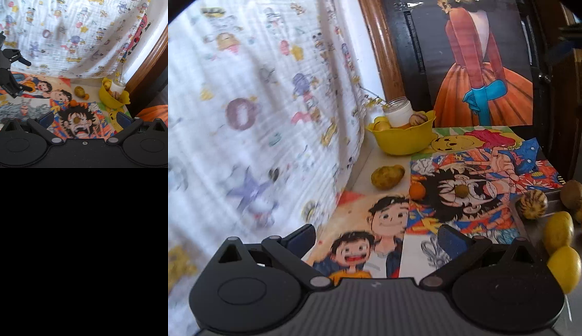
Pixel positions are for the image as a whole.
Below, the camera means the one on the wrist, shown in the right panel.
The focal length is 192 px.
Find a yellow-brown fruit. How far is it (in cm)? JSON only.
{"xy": [388, 177], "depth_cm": 40.8}
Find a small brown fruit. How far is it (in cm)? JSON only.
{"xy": [461, 191], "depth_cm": 33.9}
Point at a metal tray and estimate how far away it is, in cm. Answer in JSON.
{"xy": [528, 229], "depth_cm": 22.6}
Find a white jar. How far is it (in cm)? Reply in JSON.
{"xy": [398, 113], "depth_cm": 50.2}
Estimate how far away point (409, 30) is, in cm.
66.7
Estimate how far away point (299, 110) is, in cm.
23.6
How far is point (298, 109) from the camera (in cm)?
23.2
